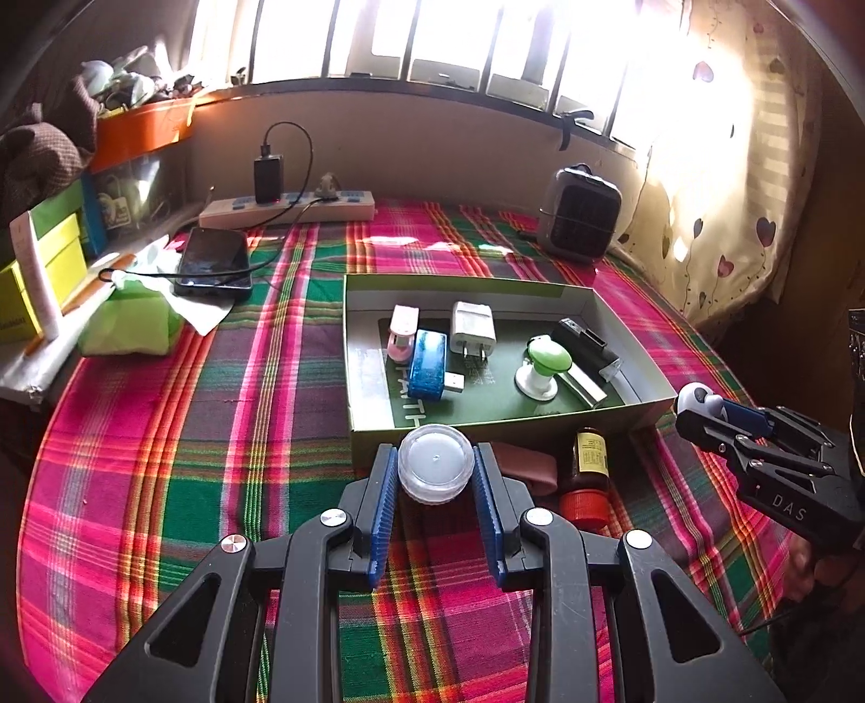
1. Of left or right, which half of the picture contains the phone?
left
2. Which direction, right or left in the image, do you nudge the phone to move it farther from the pink clip?
left
